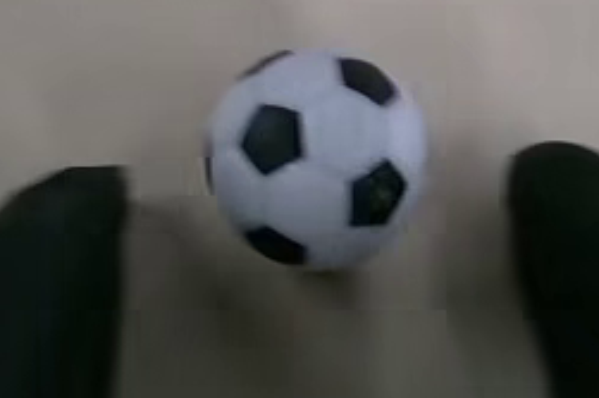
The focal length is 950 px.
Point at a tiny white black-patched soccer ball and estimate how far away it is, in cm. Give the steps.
Location: (313, 158)
Edges: (205, 142), (424, 178)
Apparent size = sqrt((424 - 205)^2 + (178 - 142)^2) = 222 px
True size: about 2.1 cm
Distance = focal length * true size / apparent size = 950 * 2.1 / 222 = 9.0 cm
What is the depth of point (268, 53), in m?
0.118
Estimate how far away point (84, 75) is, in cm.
11.7
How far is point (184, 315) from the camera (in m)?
0.099
